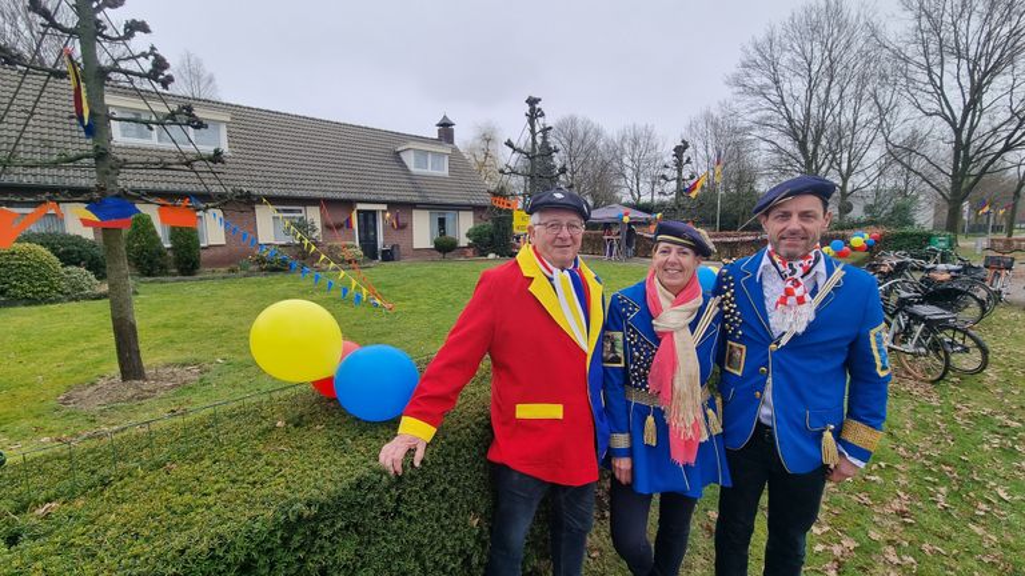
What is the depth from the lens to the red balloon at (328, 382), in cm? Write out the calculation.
Opposite edges: (347, 340), (320, 395)
Actual size across the line of sight: about 32.9 cm
Apparent size = sqrt((347 - 320)^2 + (395 - 340)^2) = 61 px
Focal length: about 450 px
Depth = focal length * actual size / apparent size = 450 * 32.9 / 61 = 242.7 cm
